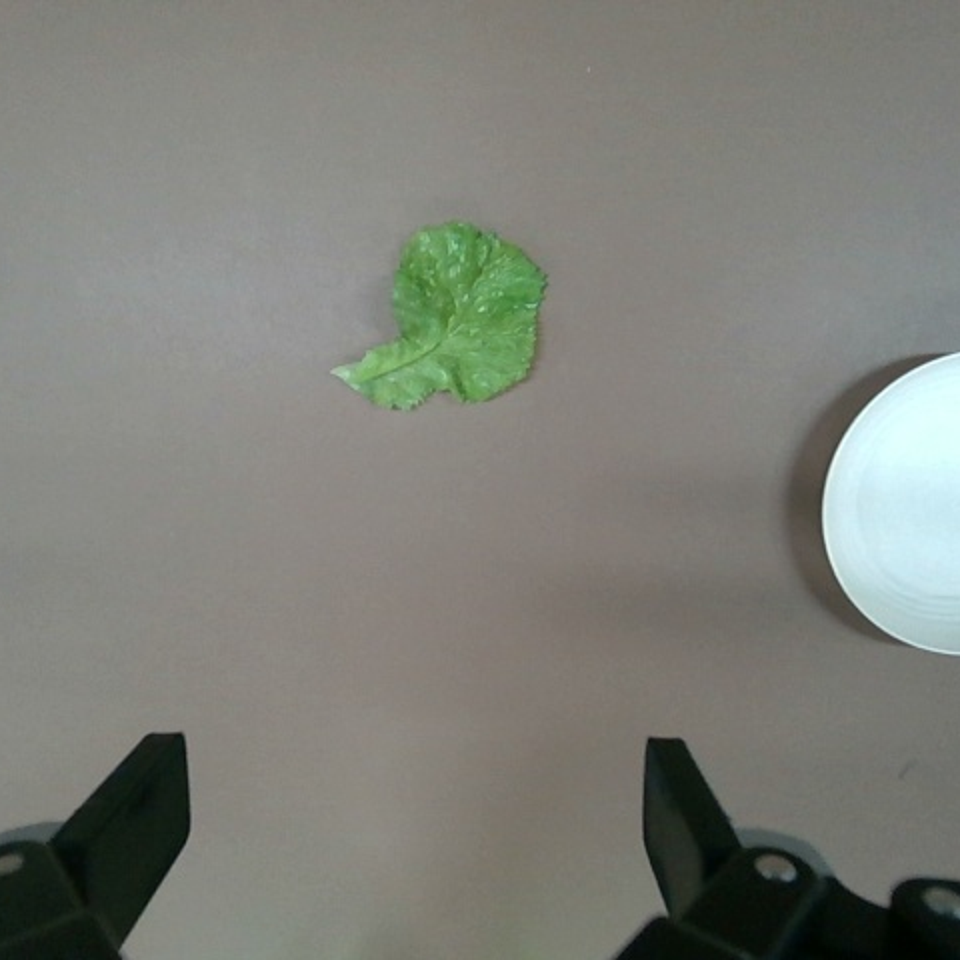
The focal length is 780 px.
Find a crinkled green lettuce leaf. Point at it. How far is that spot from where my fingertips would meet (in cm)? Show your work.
Where the fingertips would meet: at (415, 781), depth ~ 16.4 cm
Crinkled green lettuce leaf: at (449, 317), depth ~ 58.1 cm
Forward = object depth - fingertip depth = 58.1 - 16.4 = 41.7 cm
Right of the fingertips ~ -0.1 cm
Down from the fingertips ~ -19.1 cm
Straight-line distance = sqrt(forward**2 + right**2 + down**2) = sqrt(41.7**2 + (-0.1)**2 + (-19.1)**2) = 45.9 cm
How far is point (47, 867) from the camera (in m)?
0.109
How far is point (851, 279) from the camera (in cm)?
56.6
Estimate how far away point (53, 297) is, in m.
0.600
